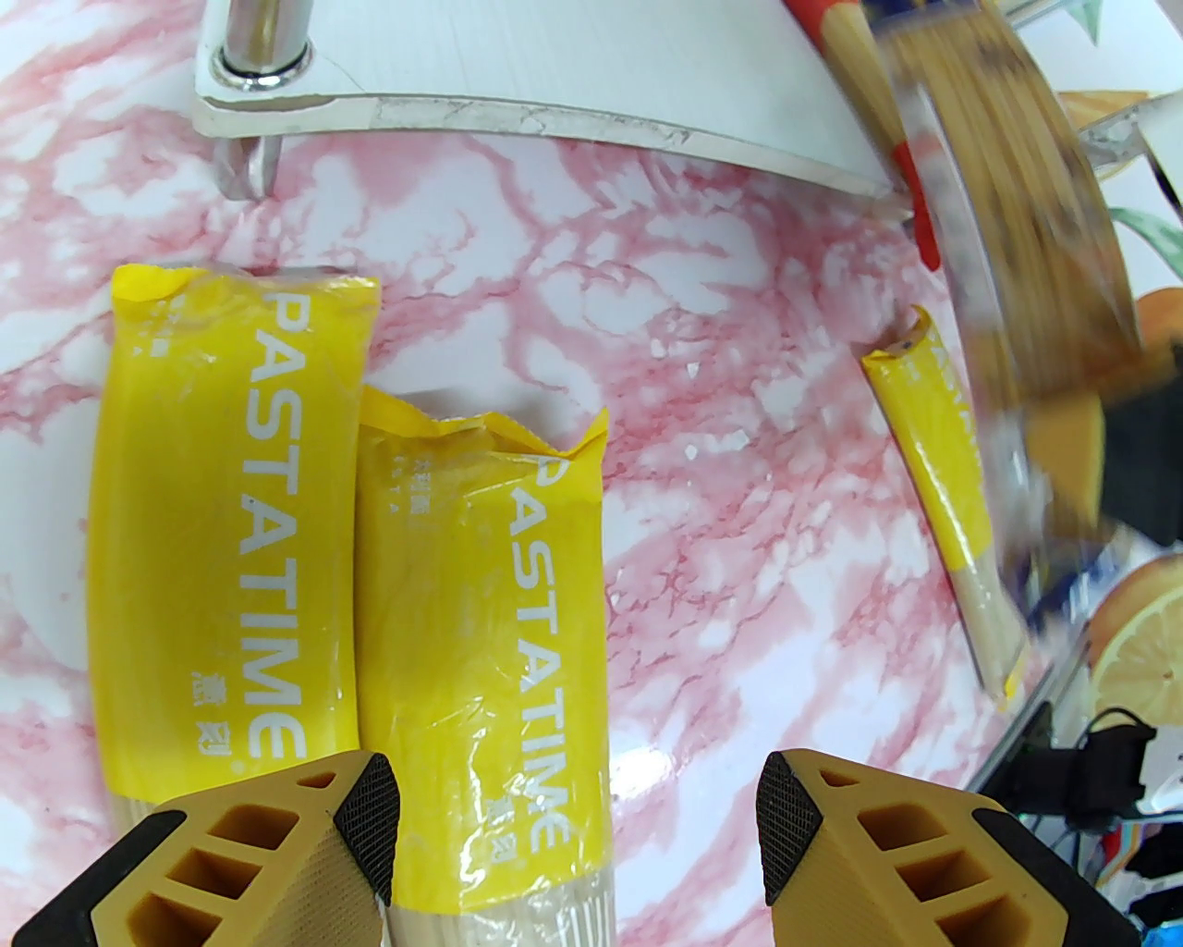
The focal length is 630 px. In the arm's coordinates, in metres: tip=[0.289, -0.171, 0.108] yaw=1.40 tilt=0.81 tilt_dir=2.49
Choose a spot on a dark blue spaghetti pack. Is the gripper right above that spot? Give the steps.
Dark blue spaghetti pack: at (1006, 232)
Spot straight below the gripper: (415, 702)
Offset right in the image ≈ 0.141 m
Offset up in the image ≈ 0.133 m
Image right, in the arm's axes = (cos(yaw), sin(yaw)) = (cos(1.40), sin(1.40)) = (0.170, 0.985)
Image up, in the arm's axes = (-sin(yaw), cos(yaw)) = (-0.985, 0.170)
Move = offset right * image right + offset up * image up = 0.141 * (0.170, 0.985) + 0.133 * (-0.985, 0.170) = (-0.107, 0.161) m
New position = tip + move = (0.289, -0.171) + (-0.107, 0.161) = (0.182, -0.010) m
Length of the move = sqrt((-0.107)^2 + 0.161^2) = 0.193 m
Lined up (within 0.02 m)? 0.193 >= 0.02, so no
